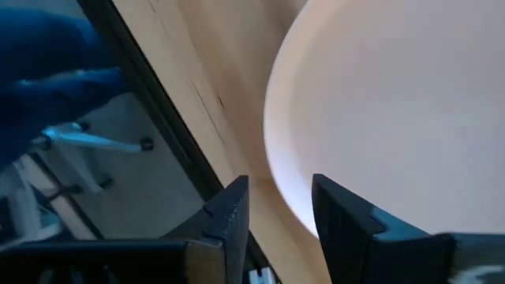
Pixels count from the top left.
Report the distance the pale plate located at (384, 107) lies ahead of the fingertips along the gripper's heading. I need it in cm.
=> About 4.6 cm
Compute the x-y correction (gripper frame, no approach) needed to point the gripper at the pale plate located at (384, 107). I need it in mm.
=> 61 mm to the right, 24 mm up
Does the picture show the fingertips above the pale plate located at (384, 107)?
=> No
